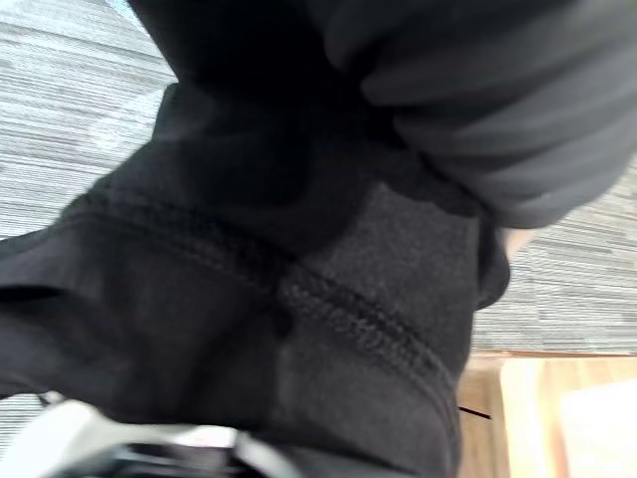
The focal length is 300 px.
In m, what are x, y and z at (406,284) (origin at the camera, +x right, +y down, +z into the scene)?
(0.018, 0.008, 0.068)

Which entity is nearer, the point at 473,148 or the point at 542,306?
the point at 473,148

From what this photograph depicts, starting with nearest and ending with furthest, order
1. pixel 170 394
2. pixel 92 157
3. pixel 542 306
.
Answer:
pixel 170 394 → pixel 92 157 → pixel 542 306

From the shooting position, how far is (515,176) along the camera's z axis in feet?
0.235

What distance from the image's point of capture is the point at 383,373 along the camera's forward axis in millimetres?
63

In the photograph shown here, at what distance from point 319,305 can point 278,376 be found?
0.016 meters

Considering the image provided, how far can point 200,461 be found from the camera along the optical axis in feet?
0.178

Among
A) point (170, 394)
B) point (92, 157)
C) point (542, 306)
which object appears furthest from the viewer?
point (542, 306)

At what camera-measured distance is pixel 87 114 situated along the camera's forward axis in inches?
22.80

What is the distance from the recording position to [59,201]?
1.773 feet

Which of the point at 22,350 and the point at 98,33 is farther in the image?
the point at 98,33

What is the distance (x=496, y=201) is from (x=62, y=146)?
0.735 m

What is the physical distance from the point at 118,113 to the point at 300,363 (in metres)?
0.738

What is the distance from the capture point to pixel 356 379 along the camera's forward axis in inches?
2.43

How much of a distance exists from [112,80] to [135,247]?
75.3 centimetres

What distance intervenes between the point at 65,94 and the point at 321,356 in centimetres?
77.7

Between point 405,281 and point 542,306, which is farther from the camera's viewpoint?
point 542,306

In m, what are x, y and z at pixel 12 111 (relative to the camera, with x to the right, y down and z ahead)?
(-0.565, -0.247, 0.530)

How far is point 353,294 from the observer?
6.4cm

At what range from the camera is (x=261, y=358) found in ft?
0.199

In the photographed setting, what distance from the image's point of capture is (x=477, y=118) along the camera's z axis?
0.060 metres

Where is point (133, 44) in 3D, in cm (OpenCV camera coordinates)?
(-40.7, -43.0, 63.3)
